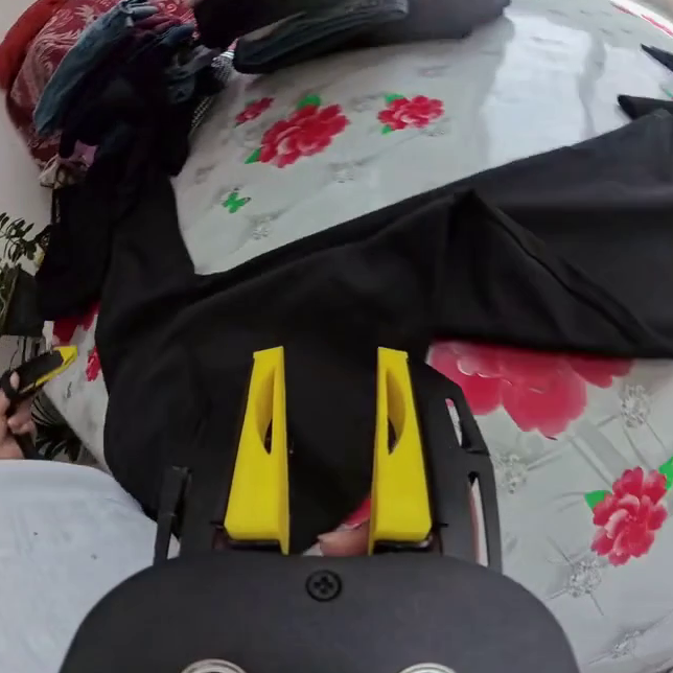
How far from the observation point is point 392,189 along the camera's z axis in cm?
32.5

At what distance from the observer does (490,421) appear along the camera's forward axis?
0.225 metres

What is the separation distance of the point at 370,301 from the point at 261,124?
47.1 centimetres

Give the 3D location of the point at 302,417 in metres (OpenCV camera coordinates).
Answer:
(-0.032, 0.077, 0.273)

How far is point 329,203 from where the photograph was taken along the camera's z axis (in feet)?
1.169

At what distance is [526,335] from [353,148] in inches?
12.86

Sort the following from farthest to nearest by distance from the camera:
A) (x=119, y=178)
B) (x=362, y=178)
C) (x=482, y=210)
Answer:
(x=119, y=178) → (x=362, y=178) → (x=482, y=210)

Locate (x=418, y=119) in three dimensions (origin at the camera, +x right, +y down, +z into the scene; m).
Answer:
(0.119, -0.302, 0.343)

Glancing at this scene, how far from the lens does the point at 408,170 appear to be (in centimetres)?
32.5

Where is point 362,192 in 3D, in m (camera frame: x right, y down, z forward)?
(0.034, -0.177, 0.341)

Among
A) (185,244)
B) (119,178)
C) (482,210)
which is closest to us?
(482,210)

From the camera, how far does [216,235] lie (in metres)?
0.432

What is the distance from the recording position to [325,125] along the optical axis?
410 millimetres

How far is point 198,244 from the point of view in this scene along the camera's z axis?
17.62 inches

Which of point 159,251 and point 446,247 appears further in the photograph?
point 159,251

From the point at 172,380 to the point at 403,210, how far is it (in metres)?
0.358

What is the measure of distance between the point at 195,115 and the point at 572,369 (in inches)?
35.27

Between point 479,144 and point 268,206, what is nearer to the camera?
point 479,144

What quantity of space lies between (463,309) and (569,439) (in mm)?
148

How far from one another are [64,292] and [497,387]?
0.889 meters

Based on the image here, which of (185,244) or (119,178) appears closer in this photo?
(185,244)

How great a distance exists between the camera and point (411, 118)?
0.348 m

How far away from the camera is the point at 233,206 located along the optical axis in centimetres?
43.7
